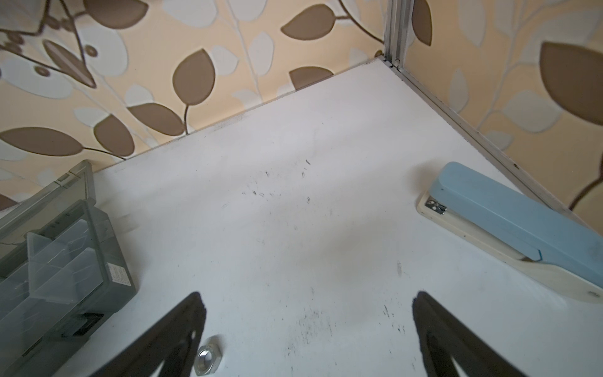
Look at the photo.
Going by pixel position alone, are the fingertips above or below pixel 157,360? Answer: Above.
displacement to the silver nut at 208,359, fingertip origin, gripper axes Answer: Left: 10.8 cm, then down: 17.4 cm, then forward: 6.3 cm.
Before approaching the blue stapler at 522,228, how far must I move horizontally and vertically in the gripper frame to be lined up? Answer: Right: 18.7 cm, then down: 2.6 cm.
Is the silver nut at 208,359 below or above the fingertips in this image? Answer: Below.
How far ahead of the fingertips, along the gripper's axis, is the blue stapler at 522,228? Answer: 8.8 cm.
